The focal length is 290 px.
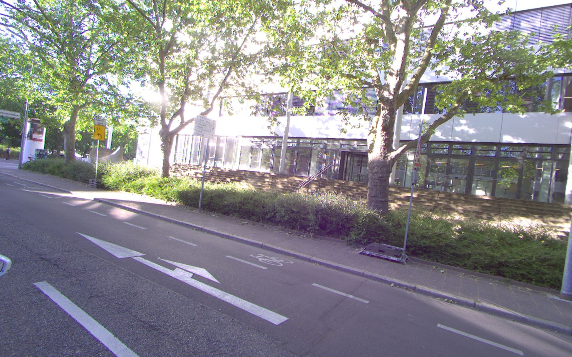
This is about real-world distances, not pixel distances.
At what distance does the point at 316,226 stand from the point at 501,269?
455cm

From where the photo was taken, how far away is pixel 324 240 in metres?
8.67

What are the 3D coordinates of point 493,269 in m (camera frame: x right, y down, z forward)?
(4.66, 1.81, 6.66)

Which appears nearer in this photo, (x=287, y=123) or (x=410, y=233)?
(x=410, y=233)

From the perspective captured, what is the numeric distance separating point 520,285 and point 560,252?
1.25m

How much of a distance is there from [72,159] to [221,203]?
14424 millimetres

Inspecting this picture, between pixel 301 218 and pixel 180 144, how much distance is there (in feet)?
91.2

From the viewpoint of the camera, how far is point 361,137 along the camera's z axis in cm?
2154

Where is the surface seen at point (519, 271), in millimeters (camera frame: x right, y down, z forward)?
(5057, 1789, 6404)

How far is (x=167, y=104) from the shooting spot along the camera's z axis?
16660 mm

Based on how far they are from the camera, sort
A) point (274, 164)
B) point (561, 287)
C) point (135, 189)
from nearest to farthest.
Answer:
point (561, 287) → point (135, 189) → point (274, 164)

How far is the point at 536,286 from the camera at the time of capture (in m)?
6.19

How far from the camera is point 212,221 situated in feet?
32.1

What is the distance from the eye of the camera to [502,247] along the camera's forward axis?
23.1ft

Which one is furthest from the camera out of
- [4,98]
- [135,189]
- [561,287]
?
[4,98]

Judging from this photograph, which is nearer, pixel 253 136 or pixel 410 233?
pixel 410 233

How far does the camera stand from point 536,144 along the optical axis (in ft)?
54.0

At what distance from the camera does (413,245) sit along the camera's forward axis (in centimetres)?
755

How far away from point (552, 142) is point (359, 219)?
14820 millimetres

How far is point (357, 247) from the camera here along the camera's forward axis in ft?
26.6

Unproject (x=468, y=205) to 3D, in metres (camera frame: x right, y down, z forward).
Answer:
(8.34, 0.83, 13.53)

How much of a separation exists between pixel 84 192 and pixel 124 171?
1.98 metres
